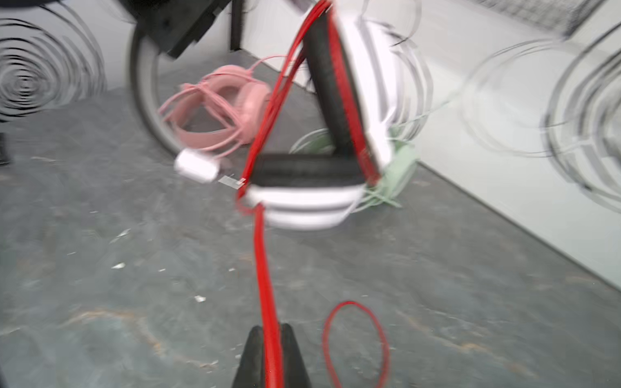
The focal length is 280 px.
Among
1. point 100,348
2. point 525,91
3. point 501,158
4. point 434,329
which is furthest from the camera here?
point 501,158

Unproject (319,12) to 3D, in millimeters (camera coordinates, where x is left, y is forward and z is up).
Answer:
(-5, 182, 114)

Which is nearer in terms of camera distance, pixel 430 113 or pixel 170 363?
pixel 170 363

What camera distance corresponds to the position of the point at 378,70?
7.12 inches

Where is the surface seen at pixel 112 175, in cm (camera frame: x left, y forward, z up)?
(32.8, 40.9, 2.8)

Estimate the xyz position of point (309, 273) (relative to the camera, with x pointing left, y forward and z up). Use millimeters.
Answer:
(5, 412, -108)

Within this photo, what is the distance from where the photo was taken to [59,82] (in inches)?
19.49

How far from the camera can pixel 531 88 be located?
53.1cm

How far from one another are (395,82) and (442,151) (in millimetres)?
525

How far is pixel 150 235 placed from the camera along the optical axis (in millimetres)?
371

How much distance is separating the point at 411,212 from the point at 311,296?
262mm

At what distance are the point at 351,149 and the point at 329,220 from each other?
5.2 cm

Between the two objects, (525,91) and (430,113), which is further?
(430,113)

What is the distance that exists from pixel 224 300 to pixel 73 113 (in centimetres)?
45.7

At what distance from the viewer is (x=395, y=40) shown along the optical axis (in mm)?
612

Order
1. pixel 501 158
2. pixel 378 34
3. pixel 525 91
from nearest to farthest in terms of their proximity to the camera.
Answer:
pixel 378 34
pixel 525 91
pixel 501 158

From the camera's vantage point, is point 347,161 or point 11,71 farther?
point 11,71

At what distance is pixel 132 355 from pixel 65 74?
55.9 cm

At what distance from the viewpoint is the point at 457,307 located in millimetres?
450

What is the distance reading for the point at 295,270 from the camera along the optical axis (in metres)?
0.41

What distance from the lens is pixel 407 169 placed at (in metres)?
0.48

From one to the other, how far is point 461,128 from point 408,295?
36.5 centimetres

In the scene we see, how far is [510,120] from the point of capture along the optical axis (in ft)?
1.87
